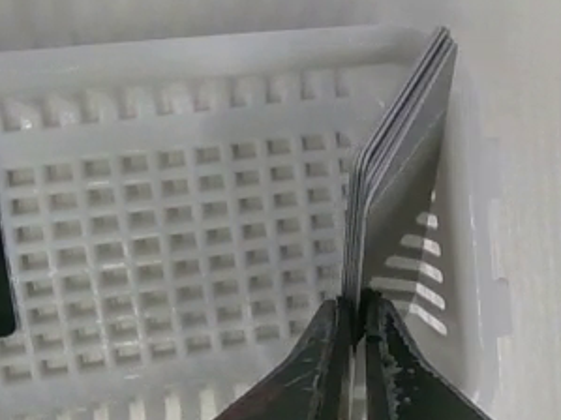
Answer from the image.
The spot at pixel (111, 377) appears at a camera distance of 21.0 centimetres.
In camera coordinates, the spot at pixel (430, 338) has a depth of 21.9 centimetres.
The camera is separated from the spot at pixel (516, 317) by 22.2 centimetres.
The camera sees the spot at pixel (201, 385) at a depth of 21.2 centimetres.
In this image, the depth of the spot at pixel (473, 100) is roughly 21.2 centimetres.
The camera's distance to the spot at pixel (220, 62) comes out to 20.2 centimetres.
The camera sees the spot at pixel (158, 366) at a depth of 21.0 centimetres.
